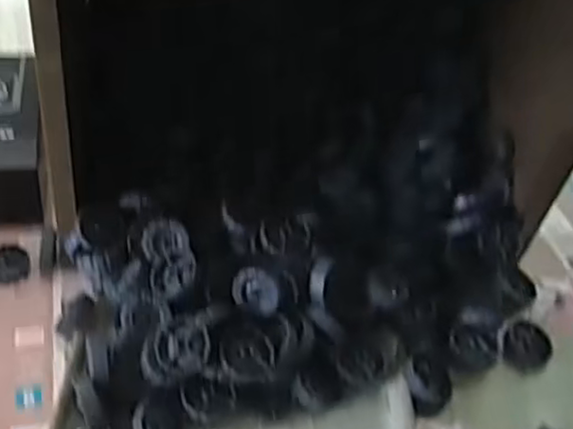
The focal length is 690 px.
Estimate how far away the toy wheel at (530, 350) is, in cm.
56.4
